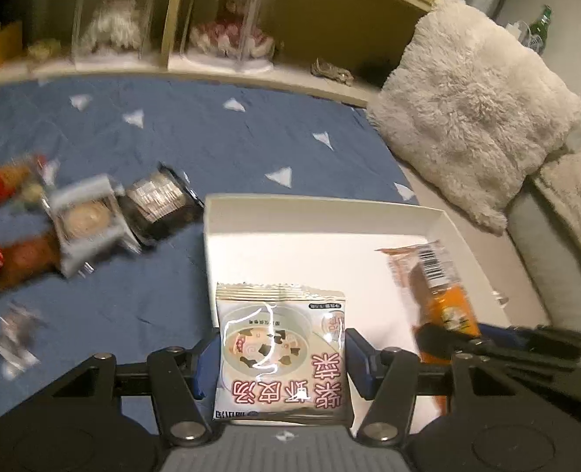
Q1. what's the real distance the point at (395, 438) to the point at (372, 422)
(in centimeters)
A1. 0.7 centimetres

Q2. what's the real distance the point at (467, 150) to the point at (411, 131)
[A] 2.9 centimetres
[B] 10.8 centimetres
[C] 5.6 centimetres
A2. B

Q3. what's the real distance the point at (81, 328) to the point at (229, 138)
[A] 14.7 centimetres
[B] 31.7 centimetres
A3. B

Q4. Compared with the point at (372, 422), is the point at (81, 328) closer to the camera?
[A] Yes
[B] No
A4. B

Q5. Can you tell if the point at (411, 131) is more than 30 centimetres away from the camera?
[A] Yes
[B] No
A5. A

Q6. Please report the distance between the lens and the point at (229, 138).
[A] 24.9 centimetres
[B] 77.7 centimetres
[C] 137.3 centimetres
[D] 44.0 centimetres
A6. D

Q7. Now determine: the point at (276, 310) or the point at (395, 438), which is farther from the camera?
[A] the point at (395, 438)
[B] the point at (276, 310)
A7. B

Q8. I'd like the distance from the camera to the point at (467, 150).
[A] 82.4 centimetres
[B] 50.0 centimetres
A8. B

